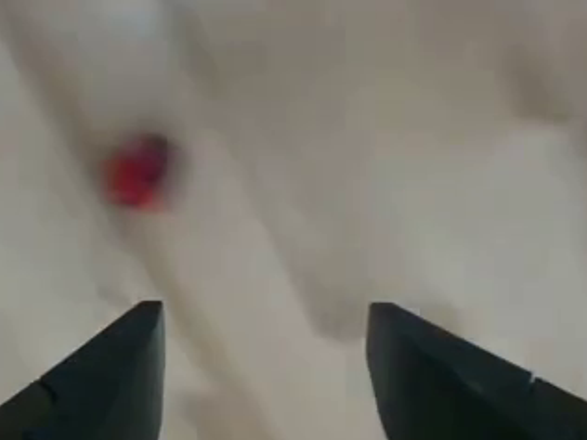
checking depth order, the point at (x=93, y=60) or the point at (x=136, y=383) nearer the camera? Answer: The point at (x=136, y=383).
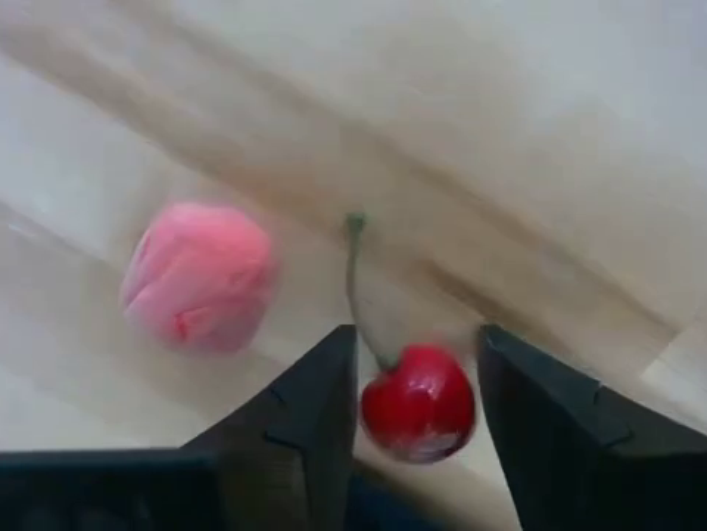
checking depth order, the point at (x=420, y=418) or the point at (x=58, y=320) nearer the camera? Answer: The point at (x=420, y=418).
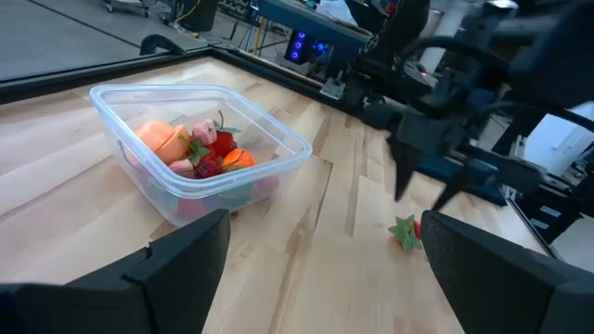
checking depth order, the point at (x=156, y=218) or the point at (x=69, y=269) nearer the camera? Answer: The point at (x=69, y=269).
